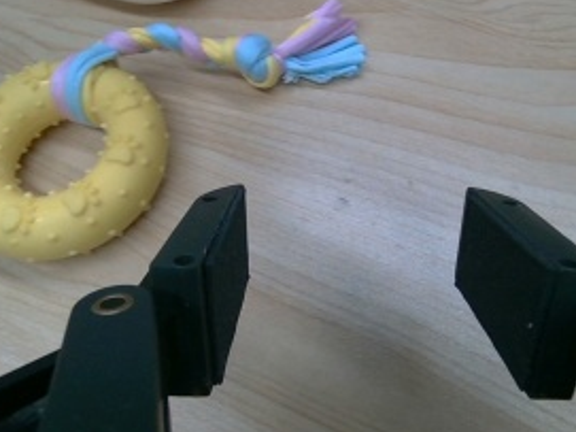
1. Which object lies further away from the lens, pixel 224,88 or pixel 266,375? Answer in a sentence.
Pixel 224,88 is farther.
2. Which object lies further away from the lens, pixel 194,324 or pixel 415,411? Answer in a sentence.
Pixel 415,411 is farther.
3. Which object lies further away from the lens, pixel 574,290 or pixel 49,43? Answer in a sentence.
Pixel 49,43 is farther.
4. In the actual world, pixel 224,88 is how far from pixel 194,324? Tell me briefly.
11.5 centimetres or so.
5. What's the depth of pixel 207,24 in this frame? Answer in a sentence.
It's about 18.4 centimetres away.
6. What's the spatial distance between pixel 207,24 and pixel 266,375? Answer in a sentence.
I'd say 13.5 centimetres.
